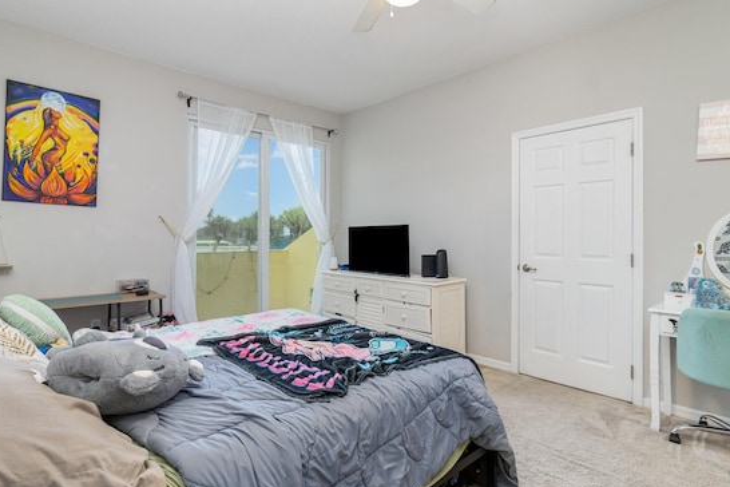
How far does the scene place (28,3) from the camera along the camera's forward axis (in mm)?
2597

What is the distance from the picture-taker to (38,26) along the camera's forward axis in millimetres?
2884

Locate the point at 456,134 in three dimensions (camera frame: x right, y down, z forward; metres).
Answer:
(0.90, -1.09, 3.99)

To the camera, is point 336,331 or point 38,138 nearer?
point 336,331

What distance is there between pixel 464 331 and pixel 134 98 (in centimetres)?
374

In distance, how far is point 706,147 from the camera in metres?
2.65

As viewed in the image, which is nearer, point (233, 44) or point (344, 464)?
point (344, 464)

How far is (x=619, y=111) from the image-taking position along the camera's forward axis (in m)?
3.00

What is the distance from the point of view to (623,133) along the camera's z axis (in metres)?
3.00

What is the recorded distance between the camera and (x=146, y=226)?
11.5ft

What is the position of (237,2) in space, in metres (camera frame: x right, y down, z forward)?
(-0.87, -1.64, 2.64)

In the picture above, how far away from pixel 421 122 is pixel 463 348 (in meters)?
2.38

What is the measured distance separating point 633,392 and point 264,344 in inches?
106

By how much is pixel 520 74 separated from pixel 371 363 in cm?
298

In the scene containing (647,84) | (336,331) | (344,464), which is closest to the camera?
(344,464)

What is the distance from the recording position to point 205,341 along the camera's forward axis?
7.03 ft

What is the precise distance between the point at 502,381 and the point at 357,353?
1.97 metres

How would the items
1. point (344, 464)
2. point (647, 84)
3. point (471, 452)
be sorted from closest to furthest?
point (344, 464) → point (471, 452) → point (647, 84)

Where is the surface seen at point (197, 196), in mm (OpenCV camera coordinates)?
(-1663, -469, 3824)

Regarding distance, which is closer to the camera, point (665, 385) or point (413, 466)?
point (413, 466)

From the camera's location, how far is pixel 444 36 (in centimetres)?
316

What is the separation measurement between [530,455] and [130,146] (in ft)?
12.5

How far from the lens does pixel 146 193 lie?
3.52 metres
